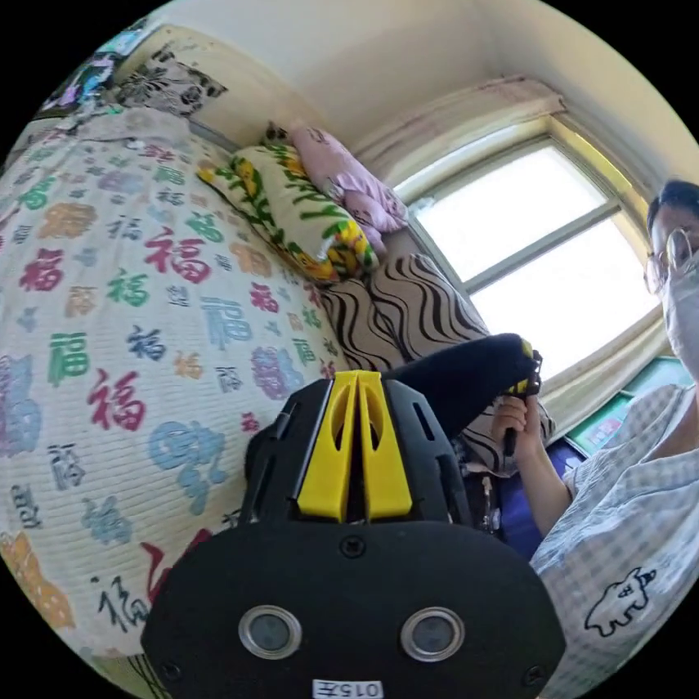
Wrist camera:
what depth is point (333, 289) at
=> 1158 mm
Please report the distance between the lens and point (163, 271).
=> 476 mm
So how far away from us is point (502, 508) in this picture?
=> 537 mm
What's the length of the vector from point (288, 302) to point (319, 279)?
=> 317 mm
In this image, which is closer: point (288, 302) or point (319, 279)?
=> Point (288, 302)
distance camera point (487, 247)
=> 1265 mm
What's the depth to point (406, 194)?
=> 1437 mm
